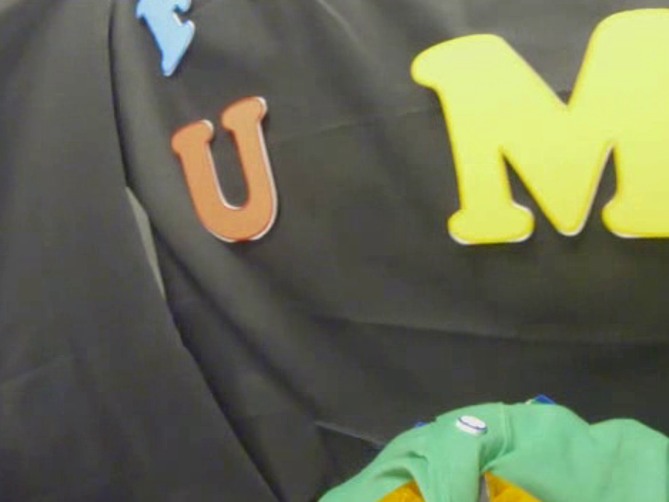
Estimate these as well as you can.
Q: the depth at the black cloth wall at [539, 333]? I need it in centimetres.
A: Maybe 60.8 centimetres.
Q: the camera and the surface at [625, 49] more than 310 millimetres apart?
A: yep
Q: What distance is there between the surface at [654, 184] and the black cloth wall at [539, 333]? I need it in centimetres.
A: Looks like 30.1 centimetres.
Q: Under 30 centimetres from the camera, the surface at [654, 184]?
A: nope
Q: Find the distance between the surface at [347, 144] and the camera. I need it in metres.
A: Estimated at 0.701 metres.
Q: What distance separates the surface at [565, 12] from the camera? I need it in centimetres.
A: Roughly 42.1 centimetres.
